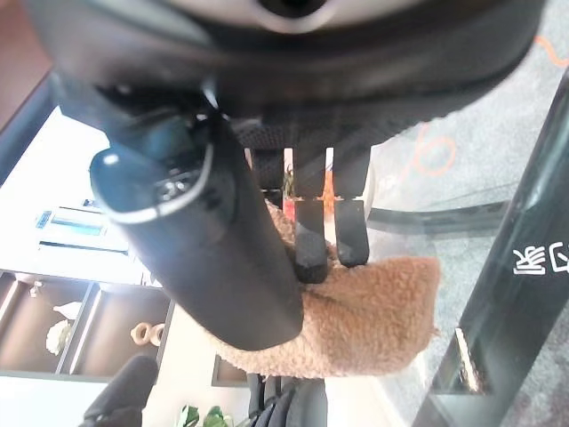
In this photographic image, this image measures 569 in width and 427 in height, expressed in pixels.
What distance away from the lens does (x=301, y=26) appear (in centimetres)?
4.3

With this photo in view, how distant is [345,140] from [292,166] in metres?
0.035

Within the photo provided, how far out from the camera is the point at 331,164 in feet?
0.342

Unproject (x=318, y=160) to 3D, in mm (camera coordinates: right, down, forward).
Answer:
(12, -22, 95)

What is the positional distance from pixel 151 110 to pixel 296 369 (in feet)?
0.338

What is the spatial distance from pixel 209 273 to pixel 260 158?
0.184 ft

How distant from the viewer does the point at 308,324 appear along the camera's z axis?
102 mm

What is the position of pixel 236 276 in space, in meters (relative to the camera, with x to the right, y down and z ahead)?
(-0.012, 0.013, 0.064)

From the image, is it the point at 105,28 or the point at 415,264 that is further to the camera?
the point at 415,264

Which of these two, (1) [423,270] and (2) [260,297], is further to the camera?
(1) [423,270]

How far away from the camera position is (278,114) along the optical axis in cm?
6.0

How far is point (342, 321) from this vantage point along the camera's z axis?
105 mm

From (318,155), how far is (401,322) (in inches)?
2.93

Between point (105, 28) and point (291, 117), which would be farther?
point (291, 117)

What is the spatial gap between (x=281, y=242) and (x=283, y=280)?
1.2cm

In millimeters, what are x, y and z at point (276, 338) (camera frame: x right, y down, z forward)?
(-3, 40, 93)

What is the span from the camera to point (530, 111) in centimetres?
26.5

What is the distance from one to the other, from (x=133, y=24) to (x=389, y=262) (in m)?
0.106

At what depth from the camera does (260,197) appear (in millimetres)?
68

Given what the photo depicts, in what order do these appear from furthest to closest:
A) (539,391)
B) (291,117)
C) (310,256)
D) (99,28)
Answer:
(539,391) → (310,256) → (291,117) → (99,28)

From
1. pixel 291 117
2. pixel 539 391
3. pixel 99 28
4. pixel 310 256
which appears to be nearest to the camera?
pixel 99 28

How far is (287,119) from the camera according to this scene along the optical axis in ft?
0.208

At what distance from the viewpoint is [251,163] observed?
103 millimetres
